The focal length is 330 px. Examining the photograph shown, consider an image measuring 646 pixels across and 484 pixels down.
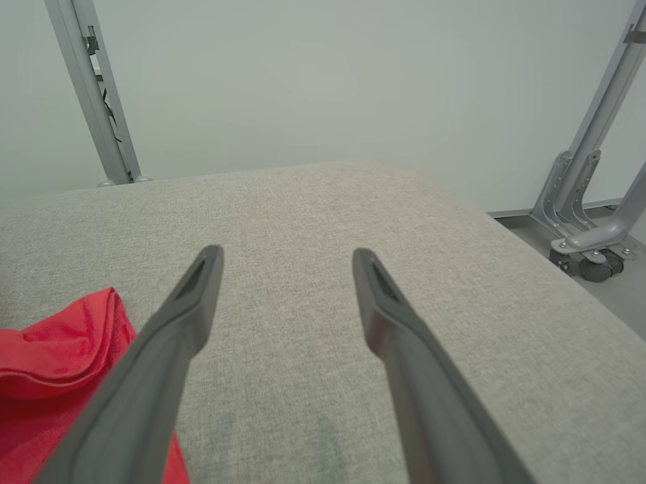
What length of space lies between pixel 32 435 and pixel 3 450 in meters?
0.012

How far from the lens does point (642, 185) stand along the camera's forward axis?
636 mm

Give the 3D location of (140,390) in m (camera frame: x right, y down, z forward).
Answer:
(-0.033, 0.027, 0.057)

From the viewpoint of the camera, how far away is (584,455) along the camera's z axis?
155 millimetres

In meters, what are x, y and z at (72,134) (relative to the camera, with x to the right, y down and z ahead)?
(-0.437, -0.189, 0.524)

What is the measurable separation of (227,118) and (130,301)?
18.59 inches

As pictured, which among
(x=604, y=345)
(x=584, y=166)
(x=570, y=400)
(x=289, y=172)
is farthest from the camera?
(x=584, y=166)

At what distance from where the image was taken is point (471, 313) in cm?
21.8

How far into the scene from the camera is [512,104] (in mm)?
688

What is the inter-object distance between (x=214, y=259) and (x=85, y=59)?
59.2cm

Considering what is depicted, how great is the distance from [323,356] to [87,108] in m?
0.593

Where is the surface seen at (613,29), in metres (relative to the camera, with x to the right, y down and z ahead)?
(0.538, -0.393, 0.617)

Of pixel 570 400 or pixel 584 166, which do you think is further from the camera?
pixel 584 166

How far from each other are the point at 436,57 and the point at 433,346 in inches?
26.60

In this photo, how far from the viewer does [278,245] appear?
25.6 cm

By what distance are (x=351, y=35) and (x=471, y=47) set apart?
22.9cm

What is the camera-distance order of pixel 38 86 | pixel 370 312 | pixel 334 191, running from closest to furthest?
pixel 370 312, pixel 334 191, pixel 38 86

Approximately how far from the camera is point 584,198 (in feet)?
2.676

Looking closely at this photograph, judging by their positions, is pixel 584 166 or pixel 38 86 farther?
pixel 584 166

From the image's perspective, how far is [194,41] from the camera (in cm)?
49.9

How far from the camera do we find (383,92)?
2.073 feet

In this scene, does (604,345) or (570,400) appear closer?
(570,400)

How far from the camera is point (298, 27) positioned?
1.737 ft
